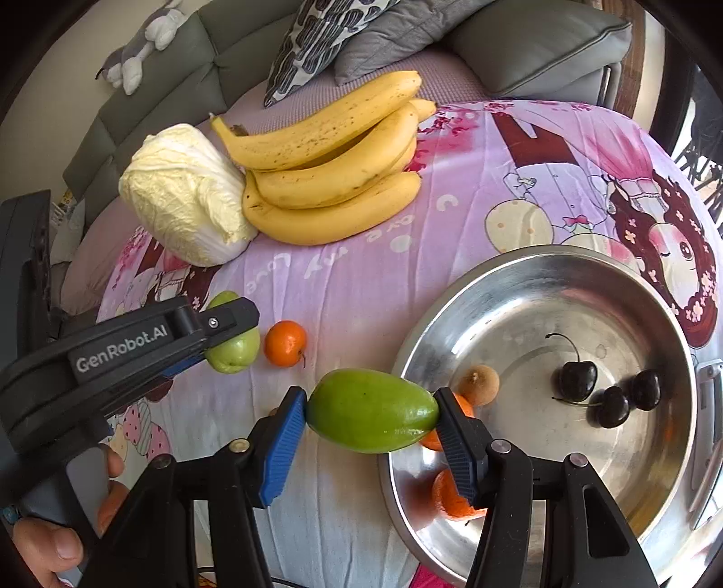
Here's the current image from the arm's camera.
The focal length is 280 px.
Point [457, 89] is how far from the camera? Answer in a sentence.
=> The distance between the lens and point [457, 89] is 11.5 inches.
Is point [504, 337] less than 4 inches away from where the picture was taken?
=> no
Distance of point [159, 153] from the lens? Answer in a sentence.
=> From where the picture was taken, point [159, 153] is about 5.4 inches away.
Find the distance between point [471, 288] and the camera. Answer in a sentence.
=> Point [471, 288] sits 6.4 inches from the camera.
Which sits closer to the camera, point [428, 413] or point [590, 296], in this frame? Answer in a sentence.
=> Comparing point [428, 413] and point [590, 296], the smaller distance from the camera belongs to point [428, 413].
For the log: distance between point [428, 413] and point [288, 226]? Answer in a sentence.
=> The Euclidean distance from point [428, 413] to point [288, 226] measures 8.0 inches.
